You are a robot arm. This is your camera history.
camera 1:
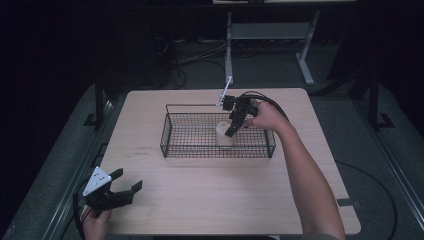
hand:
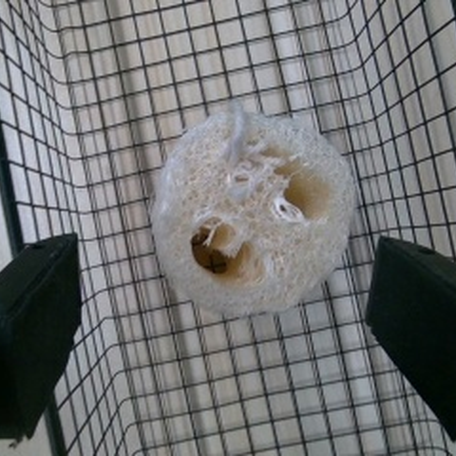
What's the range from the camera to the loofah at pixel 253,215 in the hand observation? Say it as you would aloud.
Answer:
twelve centimetres
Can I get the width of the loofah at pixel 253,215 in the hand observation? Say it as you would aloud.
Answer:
six centimetres
